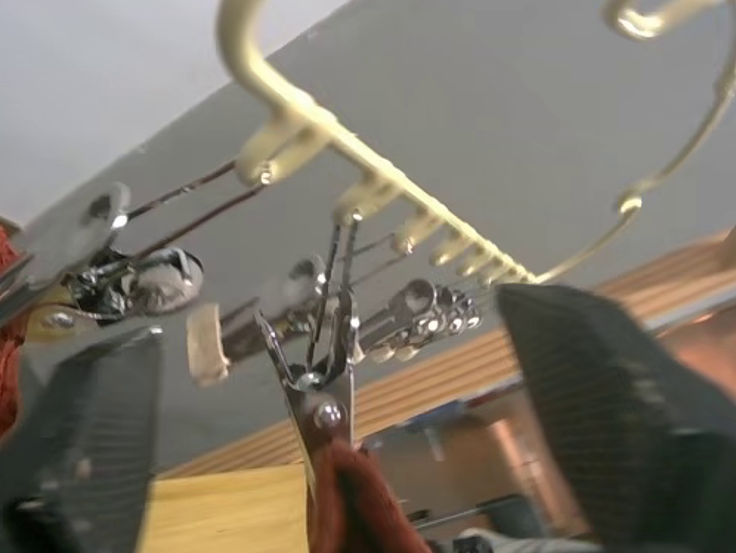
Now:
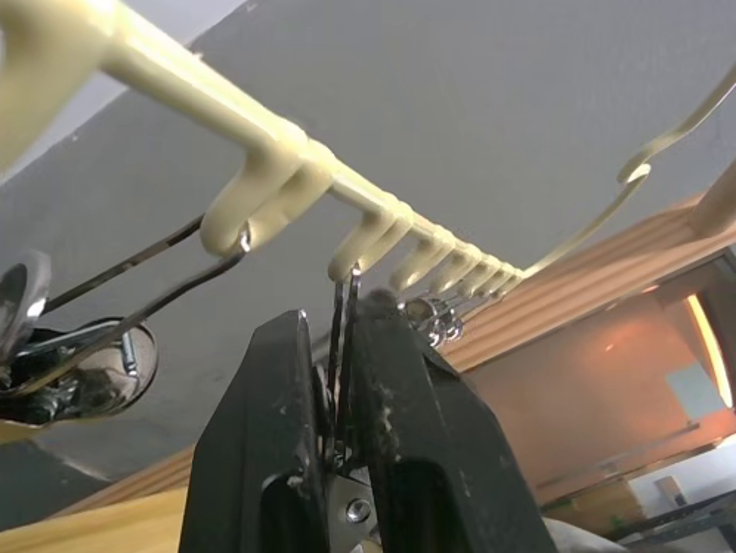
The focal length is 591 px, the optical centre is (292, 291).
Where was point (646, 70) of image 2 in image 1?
[684, 110]
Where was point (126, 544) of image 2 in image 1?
[191, 513]
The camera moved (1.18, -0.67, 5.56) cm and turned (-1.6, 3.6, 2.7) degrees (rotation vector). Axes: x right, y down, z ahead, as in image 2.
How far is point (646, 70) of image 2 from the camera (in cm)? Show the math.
Match in image 1: (684, 110)
Lens distortion: small
Without the rotation = (684, 110) rotated by (1.6, -3.6, -2.7) degrees = (627, 82)
Disparity in x = 627 - 646 = -19 px
Pixels from centre = 627 - 292 = 335 px
Depth = (focal length × move right - pixels from centre × move ahead) / disparity = (591 × 1.18 - 335 × 5.56) / (-19) = (697.38 - 1862.6) / (-19) = -1165.22 / (-19) = 61.3 cm
